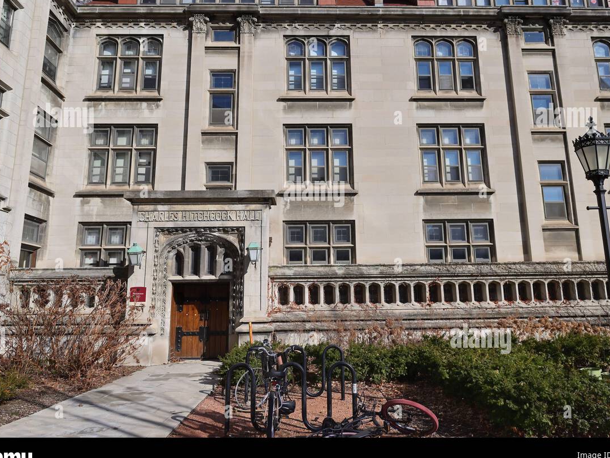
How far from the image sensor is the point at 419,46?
19.3m

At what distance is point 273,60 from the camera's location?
18926 millimetres

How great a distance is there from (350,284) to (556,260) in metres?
8.51

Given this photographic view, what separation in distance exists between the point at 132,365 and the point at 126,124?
32.2 ft

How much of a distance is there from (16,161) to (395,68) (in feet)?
48.4

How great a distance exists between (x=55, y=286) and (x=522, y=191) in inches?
666

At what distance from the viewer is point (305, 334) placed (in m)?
13.1

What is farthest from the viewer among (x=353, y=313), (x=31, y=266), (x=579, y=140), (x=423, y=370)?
(x=31, y=266)

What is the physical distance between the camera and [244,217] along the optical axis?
571 inches

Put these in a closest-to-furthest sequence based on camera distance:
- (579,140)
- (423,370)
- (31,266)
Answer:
(579,140), (423,370), (31,266)

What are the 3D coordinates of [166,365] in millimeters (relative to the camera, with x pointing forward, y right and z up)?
(13746, -4182, -4112)

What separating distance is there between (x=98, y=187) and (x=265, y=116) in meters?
7.24

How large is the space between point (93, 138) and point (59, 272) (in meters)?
6.20

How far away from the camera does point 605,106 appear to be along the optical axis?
18.6 metres

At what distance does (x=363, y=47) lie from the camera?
19004 mm

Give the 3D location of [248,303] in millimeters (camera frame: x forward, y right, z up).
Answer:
(13769, -1725, -2256)

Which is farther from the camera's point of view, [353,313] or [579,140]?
[353,313]

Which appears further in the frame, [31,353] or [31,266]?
[31,266]

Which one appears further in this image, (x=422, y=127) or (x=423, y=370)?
(x=422, y=127)

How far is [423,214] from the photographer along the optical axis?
17.6 m

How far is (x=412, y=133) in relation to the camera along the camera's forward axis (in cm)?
1823

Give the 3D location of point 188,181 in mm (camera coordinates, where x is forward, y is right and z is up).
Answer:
(17540, -4516, 1865)

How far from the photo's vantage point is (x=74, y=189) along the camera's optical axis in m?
17.7
